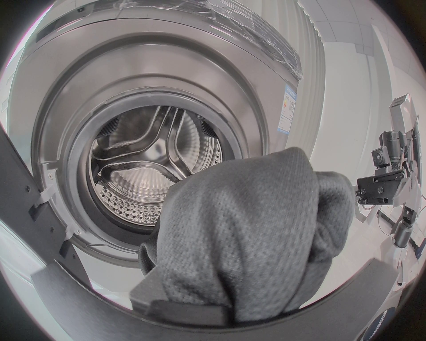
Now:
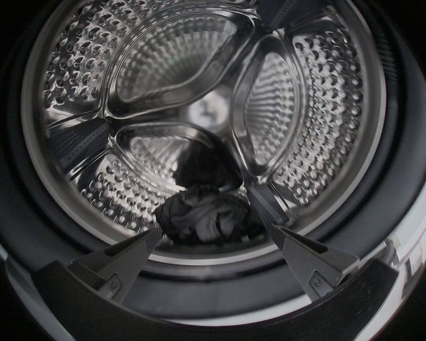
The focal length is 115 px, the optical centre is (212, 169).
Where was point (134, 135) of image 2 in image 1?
[113, 169]
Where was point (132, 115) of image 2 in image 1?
[110, 158]
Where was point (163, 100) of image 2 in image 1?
[129, 149]
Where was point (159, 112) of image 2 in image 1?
[127, 155]
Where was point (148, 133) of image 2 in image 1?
[121, 168]
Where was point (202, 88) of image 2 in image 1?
[149, 140]
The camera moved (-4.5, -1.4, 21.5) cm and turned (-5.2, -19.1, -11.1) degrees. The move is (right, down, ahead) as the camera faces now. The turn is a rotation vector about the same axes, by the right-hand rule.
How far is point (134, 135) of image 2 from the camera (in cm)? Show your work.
Same point in image 1: (113, 169)
Lens distortion: too large to triangulate
Depth by eye ~ 23.8 cm
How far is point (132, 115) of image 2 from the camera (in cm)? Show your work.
Same point in image 1: (110, 158)
Lens distortion: too large to triangulate
Depth by eye ~ 21.2 cm
